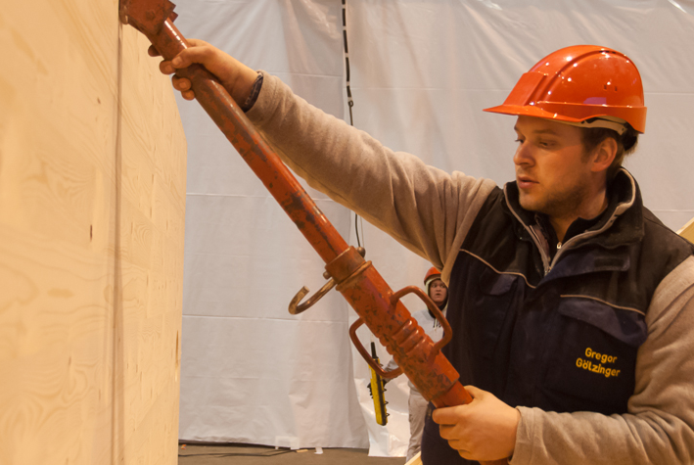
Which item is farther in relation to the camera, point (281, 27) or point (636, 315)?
point (281, 27)

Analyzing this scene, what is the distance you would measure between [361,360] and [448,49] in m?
2.26

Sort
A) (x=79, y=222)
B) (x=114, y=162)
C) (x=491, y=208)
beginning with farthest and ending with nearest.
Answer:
(x=491, y=208)
(x=114, y=162)
(x=79, y=222)

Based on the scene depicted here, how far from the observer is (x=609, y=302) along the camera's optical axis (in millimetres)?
1199

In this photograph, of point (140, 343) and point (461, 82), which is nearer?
point (140, 343)

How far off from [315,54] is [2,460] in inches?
161

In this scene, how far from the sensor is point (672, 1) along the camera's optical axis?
13.9ft

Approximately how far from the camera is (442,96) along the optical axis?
426cm

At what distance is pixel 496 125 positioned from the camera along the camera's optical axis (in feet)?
14.0

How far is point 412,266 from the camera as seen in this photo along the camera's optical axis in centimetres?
424

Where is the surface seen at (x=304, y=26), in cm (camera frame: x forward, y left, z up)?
(426, 29, 144)

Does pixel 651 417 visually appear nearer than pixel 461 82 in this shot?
Yes

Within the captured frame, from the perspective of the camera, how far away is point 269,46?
4243mm

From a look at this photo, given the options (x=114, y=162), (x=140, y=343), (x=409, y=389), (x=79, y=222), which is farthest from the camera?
(x=409, y=389)

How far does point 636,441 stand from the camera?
1112mm

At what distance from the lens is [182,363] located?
4.16 metres

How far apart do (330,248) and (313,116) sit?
1.00 feet

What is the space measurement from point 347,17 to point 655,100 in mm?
2260

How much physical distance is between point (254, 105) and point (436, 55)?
344 centimetres

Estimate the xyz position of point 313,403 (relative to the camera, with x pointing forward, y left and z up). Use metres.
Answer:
(4.24, 0.23, -1.19)

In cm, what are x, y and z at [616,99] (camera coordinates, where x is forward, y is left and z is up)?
(137, -61, 30)

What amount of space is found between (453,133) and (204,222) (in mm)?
1842

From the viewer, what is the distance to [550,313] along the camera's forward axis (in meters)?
1.24
